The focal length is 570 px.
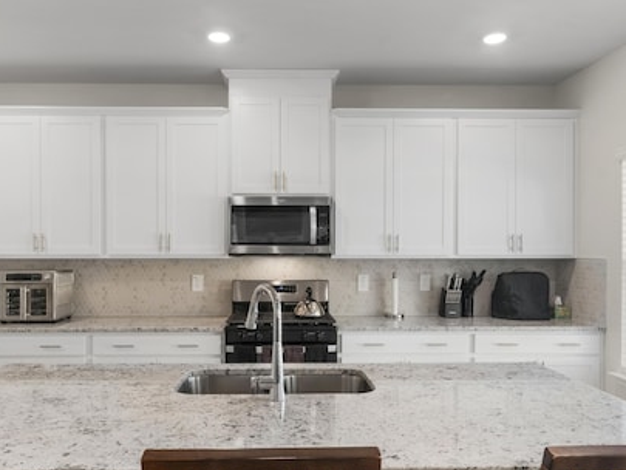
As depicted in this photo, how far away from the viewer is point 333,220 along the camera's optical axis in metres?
4.06

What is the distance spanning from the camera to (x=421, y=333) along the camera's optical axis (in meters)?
3.89

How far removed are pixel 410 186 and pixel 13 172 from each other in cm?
282

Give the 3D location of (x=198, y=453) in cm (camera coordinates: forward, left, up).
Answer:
(91, 19, -36)

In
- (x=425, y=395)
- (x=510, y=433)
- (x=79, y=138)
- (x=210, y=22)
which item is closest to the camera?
(x=510, y=433)

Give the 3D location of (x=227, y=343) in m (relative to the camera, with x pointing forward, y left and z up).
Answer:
(3.67, 0.56, -0.72)

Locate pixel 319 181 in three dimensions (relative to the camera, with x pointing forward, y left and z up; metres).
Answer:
(4.05, -0.03, 0.37)

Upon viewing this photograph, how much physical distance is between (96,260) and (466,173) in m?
2.80

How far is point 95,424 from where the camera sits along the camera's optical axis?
146 cm

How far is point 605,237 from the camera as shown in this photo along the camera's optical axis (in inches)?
157

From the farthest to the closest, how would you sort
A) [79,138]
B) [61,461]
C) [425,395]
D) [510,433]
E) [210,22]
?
[79,138], [210,22], [425,395], [510,433], [61,461]

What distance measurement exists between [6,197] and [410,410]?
3.32 m

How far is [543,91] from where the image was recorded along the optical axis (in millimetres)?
4687

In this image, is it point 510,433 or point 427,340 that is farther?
point 427,340

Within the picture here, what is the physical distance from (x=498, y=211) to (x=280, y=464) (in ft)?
12.0

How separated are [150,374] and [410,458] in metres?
1.17

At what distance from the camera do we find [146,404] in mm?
1686

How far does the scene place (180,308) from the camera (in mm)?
4260

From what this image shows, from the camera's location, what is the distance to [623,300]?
379 cm

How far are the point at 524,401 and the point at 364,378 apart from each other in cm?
56

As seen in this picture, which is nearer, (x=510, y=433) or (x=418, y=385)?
(x=510, y=433)

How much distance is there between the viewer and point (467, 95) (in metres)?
4.61

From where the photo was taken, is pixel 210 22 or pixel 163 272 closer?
pixel 210 22
